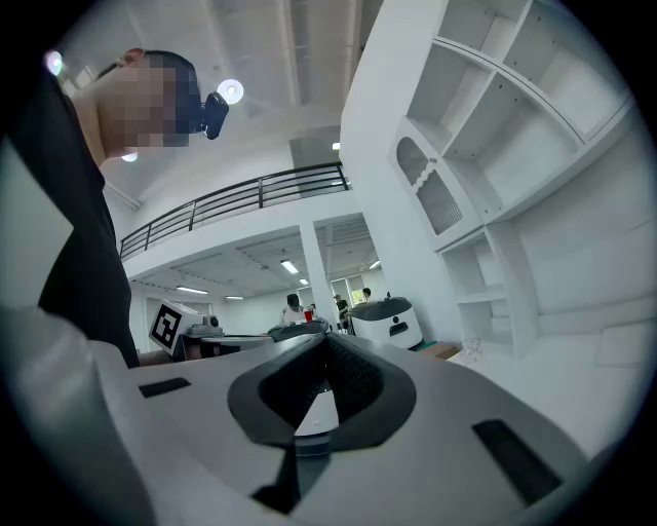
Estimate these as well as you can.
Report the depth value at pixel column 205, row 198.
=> 8.8 feet
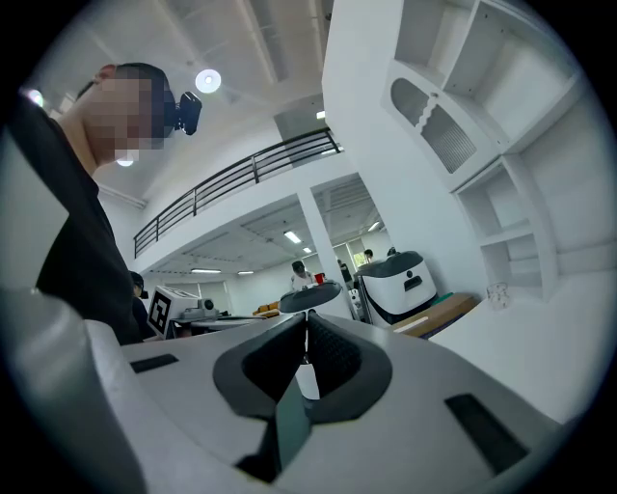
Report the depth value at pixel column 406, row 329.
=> 2.2 feet
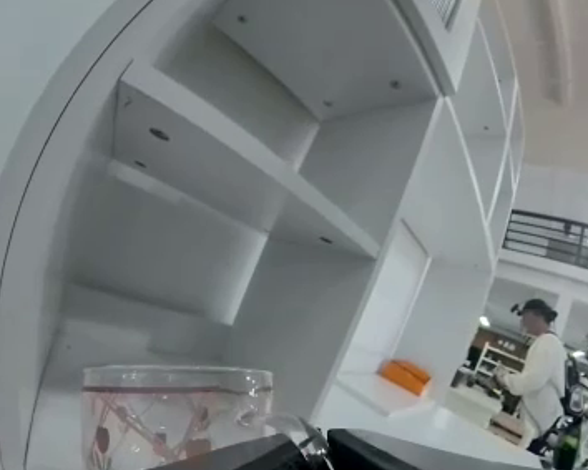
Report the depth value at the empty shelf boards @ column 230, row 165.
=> 0.6 feet
